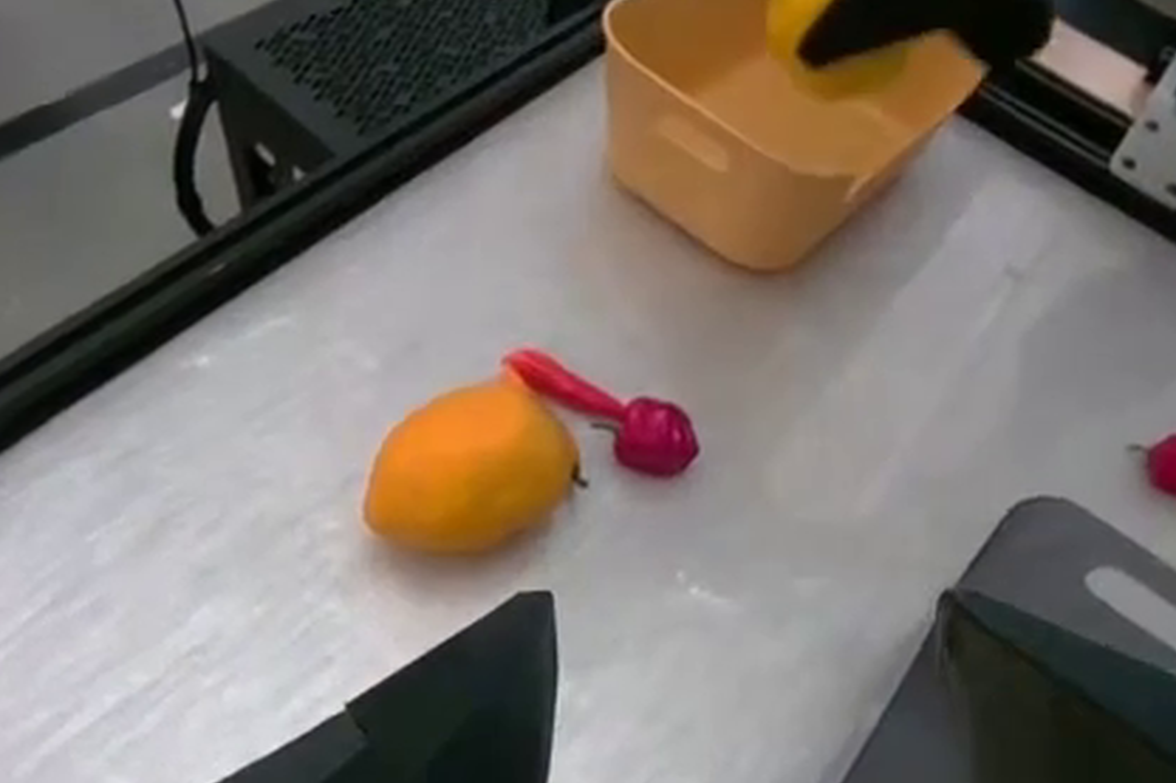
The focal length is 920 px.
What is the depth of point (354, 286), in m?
0.41
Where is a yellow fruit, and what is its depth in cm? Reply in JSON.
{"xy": [473, 467], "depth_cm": 31.9}
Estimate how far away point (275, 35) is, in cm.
92.8
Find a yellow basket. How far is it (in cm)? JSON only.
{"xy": [750, 156], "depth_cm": 40.4}
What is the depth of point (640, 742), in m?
0.33
